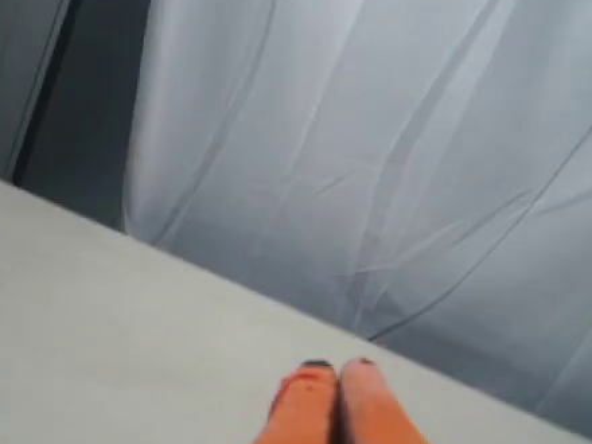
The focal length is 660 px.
Checking: how far is the point at <382, 289> from my camera right now?
approx. 77.8 cm
Tell me if the white curtain near <441, 141> is beyond 130 cm from the camera. Write 1 for yes and 0 for no.
0
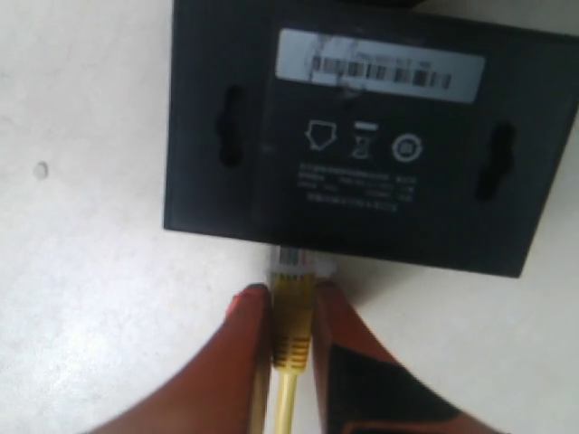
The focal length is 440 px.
Checking: how far is the point at <558, 203> from my camera right now?
approx. 12.0 cm
Tell me if the black network box near <362, 163> is beyond 5.3 cm from the camera. Write 1 for yes and 0 for no.
1
